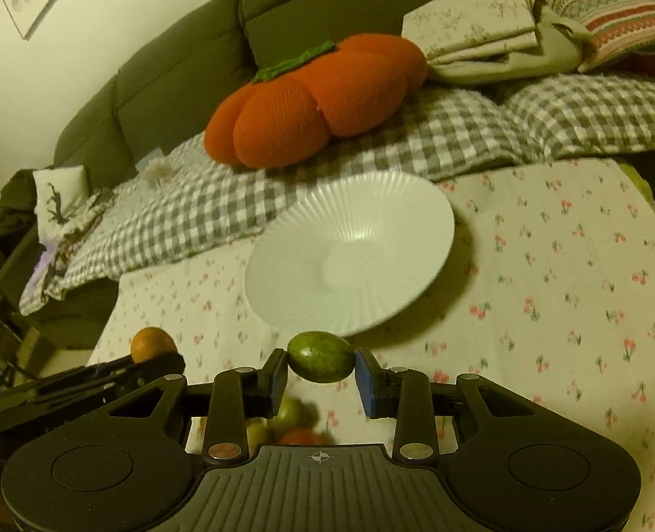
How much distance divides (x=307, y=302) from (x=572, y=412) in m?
0.24

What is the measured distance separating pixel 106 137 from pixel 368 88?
1.13 metres

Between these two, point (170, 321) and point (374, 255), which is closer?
point (374, 255)

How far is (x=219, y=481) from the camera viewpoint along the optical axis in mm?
46

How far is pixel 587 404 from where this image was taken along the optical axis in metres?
0.15

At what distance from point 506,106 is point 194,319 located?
0.56 m

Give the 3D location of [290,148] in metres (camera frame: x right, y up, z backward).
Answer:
(-0.045, 0.144, -0.382)

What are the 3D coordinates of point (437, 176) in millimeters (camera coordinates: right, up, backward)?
(123, 101, -343)

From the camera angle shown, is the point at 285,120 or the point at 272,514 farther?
the point at 285,120

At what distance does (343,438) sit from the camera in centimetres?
21.6

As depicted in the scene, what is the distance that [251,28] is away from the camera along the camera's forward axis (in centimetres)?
73.8

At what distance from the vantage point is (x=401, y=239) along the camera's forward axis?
31.4 centimetres

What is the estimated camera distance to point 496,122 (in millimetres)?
352

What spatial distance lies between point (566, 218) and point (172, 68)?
108.6 centimetres

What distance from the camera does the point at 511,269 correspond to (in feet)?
0.82

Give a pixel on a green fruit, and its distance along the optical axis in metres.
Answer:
[321,356], 0.130 metres

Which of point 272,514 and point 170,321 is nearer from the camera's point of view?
point 272,514

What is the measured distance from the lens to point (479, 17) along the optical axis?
14.91 inches
